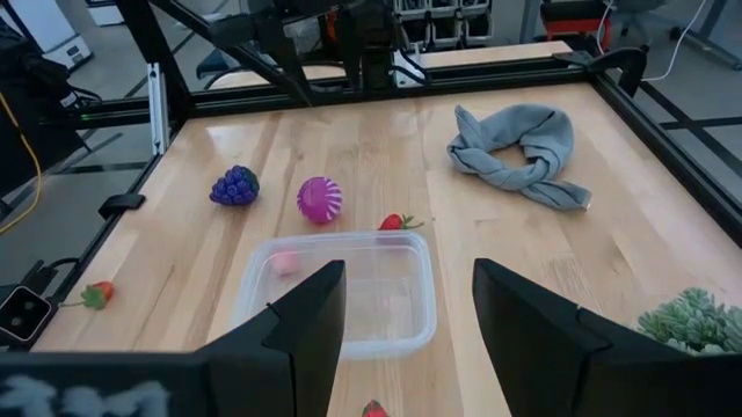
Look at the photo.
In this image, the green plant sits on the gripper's right.
